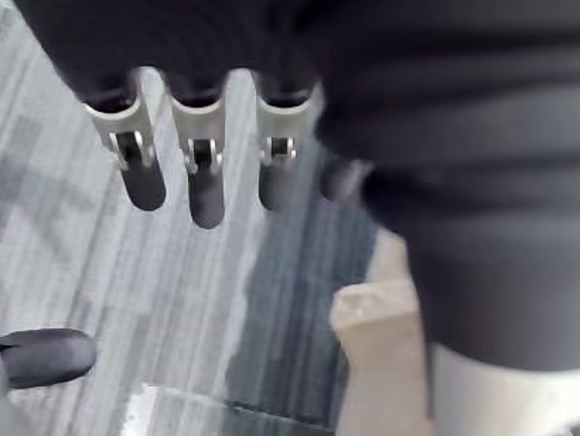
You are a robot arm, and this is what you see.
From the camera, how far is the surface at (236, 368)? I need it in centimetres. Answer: 63.9 cm
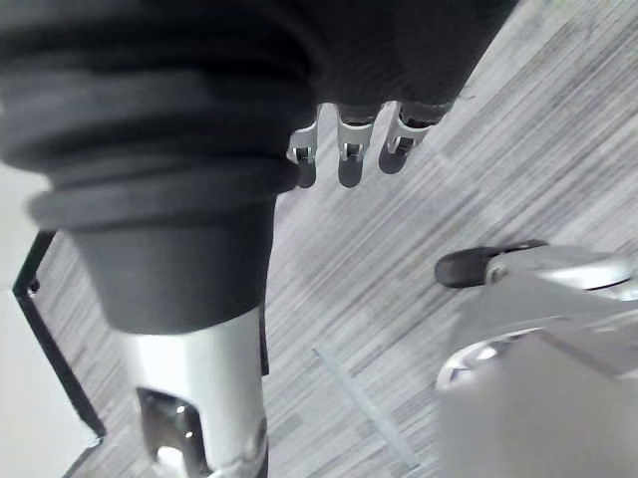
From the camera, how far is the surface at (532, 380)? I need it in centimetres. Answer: 16.5 cm
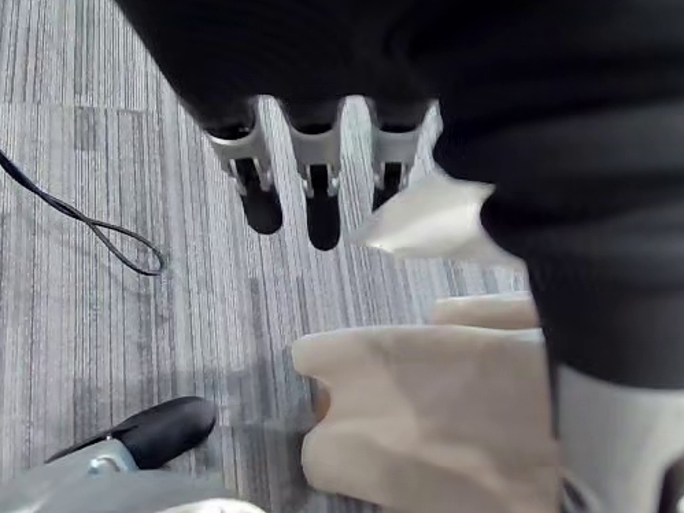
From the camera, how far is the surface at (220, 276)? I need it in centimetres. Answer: 62.3 cm
